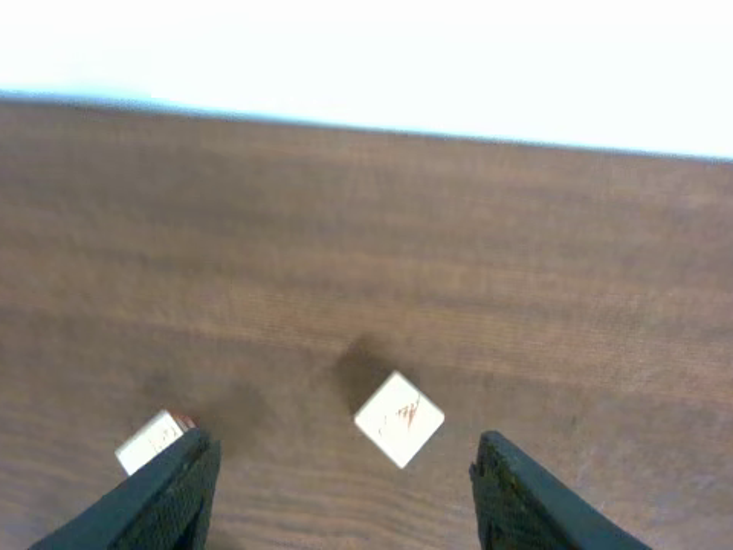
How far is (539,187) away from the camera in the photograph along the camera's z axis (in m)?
0.306

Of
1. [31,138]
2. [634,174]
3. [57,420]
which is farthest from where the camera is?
[31,138]

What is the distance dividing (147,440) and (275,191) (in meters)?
0.162

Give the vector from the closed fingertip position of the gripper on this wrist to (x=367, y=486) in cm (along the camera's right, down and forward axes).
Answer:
(0.5, 7.2, 15.4)

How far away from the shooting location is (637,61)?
9.95 inches

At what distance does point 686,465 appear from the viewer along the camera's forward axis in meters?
0.248

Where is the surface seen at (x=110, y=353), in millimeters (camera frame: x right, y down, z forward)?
(-147, 45, 277)

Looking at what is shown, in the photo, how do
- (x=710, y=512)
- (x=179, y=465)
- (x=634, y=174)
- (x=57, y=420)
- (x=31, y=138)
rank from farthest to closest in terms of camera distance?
(x=31, y=138), (x=634, y=174), (x=57, y=420), (x=710, y=512), (x=179, y=465)

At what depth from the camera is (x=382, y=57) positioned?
0.271 meters

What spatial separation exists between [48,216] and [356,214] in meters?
0.202

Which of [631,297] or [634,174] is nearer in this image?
[631,297]

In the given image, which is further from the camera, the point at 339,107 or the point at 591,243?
the point at 339,107

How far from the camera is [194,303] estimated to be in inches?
11.29

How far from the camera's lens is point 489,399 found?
0.262 metres

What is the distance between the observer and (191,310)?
285 mm

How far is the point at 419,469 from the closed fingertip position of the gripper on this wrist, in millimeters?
171

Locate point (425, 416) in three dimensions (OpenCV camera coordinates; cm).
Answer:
(2.7, 6.6, 23.2)

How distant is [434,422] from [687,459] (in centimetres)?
12.9

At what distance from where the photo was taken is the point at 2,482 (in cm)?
25.3

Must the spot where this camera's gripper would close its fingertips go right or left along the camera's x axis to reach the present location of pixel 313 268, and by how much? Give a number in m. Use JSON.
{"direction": "left", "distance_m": 0.026}

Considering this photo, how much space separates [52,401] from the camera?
0.268 m

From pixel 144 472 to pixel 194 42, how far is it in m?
0.269

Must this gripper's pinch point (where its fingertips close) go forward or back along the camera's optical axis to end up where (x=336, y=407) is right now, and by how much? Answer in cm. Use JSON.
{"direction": "forward", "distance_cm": 16.8}

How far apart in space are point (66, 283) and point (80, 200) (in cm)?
5.8

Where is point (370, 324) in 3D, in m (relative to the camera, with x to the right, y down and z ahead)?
(0.002, 0.028, 0.279)
